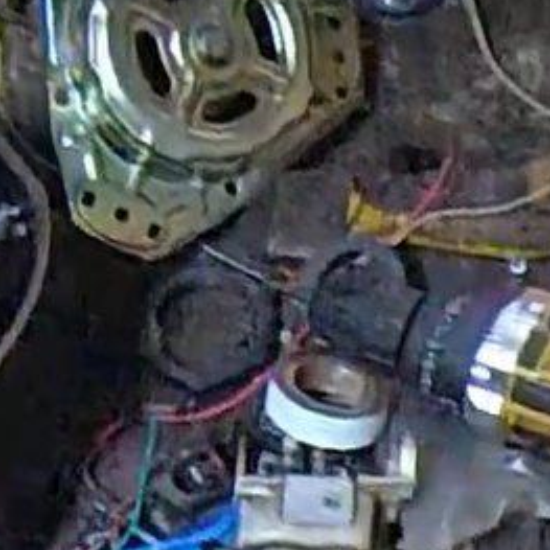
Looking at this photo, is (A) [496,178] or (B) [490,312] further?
(A) [496,178]

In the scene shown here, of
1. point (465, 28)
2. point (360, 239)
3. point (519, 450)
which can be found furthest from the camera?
point (465, 28)

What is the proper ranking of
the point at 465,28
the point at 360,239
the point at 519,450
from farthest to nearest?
the point at 465,28, the point at 360,239, the point at 519,450

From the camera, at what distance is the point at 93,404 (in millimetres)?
566

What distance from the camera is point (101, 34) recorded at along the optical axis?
0.567 meters

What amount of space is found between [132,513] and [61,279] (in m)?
0.111

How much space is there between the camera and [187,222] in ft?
1.980

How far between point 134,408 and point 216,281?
0.072 metres

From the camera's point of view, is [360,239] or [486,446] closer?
[486,446]

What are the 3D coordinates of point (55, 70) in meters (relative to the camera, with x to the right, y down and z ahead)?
(-0.096, -0.089, 0.586)

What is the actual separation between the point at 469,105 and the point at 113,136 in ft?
0.619

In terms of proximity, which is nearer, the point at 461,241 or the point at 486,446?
the point at 486,446

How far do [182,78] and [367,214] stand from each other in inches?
4.16

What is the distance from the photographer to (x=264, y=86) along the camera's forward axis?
590 mm

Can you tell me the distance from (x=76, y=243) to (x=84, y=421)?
8.3 cm

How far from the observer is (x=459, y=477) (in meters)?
0.516

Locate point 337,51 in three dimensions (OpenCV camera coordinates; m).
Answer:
(0.031, -0.109, 0.643)

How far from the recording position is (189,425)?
0.571m

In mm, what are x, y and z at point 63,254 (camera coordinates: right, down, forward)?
(-95, -9, 592)

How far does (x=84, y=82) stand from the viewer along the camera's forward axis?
577mm

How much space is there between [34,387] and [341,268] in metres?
0.144

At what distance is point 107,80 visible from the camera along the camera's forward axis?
1.869 ft

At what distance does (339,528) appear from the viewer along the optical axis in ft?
1.641
